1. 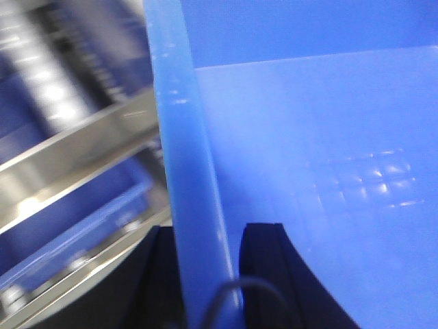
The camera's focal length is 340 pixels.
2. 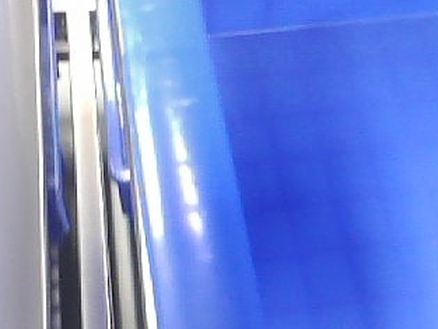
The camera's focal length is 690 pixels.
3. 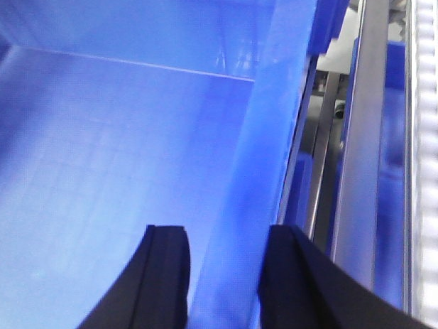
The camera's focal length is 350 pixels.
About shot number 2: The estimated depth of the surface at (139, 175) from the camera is 12 cm.
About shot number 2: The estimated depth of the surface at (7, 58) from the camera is 41 cm.
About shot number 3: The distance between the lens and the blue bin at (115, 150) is 31 cm.
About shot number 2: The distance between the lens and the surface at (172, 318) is 10 cm.
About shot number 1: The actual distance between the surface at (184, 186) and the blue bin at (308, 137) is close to 22 cm.
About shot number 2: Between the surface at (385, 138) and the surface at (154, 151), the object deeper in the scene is the surface at (385, 138).
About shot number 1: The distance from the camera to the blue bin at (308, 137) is 30 cm.
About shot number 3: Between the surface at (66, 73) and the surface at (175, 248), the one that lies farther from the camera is the surface at (66, 73).
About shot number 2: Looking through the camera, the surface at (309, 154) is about 31 cm away.
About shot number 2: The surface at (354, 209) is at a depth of 30 cm.
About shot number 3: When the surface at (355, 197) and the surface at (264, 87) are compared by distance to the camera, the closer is the surface at (264, 87).
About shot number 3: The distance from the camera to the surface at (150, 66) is 34 cm.
